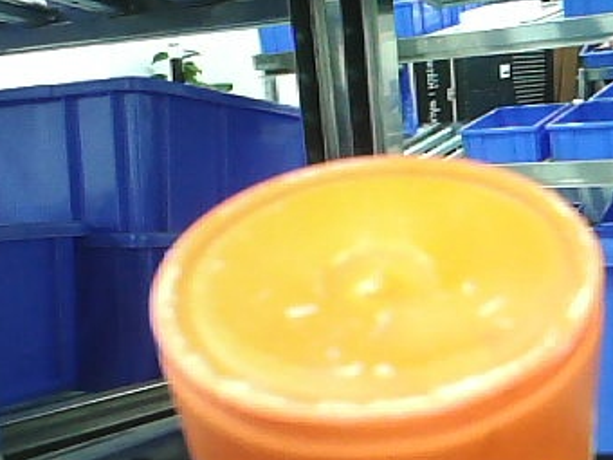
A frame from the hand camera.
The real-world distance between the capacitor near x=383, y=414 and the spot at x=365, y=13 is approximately 948 millimeters.
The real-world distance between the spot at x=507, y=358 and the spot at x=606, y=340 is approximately 524 millimeters.
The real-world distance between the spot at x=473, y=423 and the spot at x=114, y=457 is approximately 591 millimeters.
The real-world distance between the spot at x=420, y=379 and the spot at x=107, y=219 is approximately 887 millimeters.
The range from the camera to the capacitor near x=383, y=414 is 72 millimeters.
